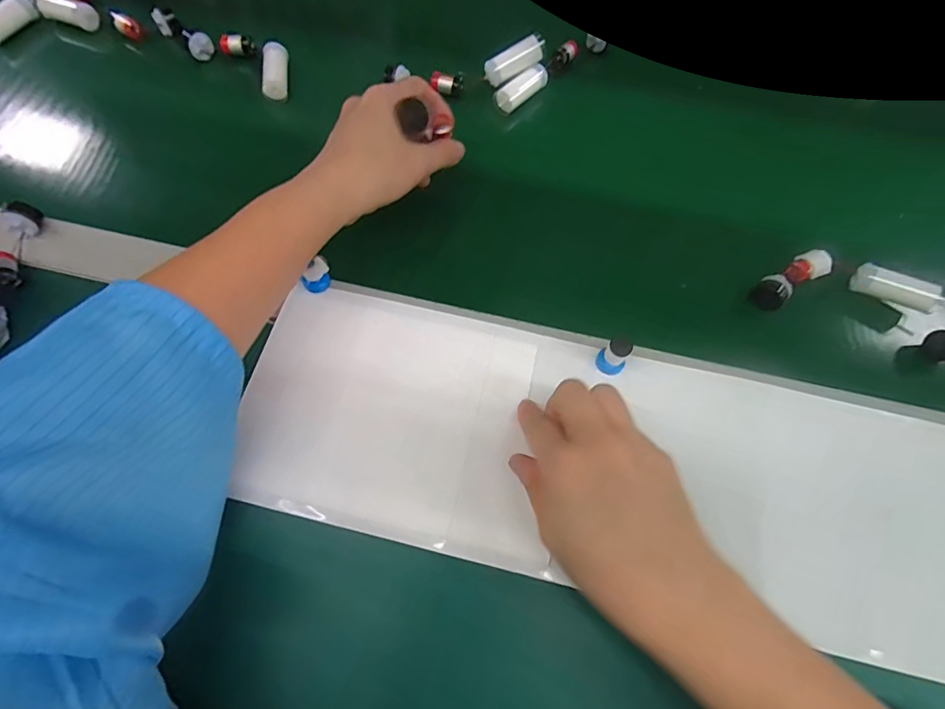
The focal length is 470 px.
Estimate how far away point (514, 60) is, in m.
0.40
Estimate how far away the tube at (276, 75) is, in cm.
42.0
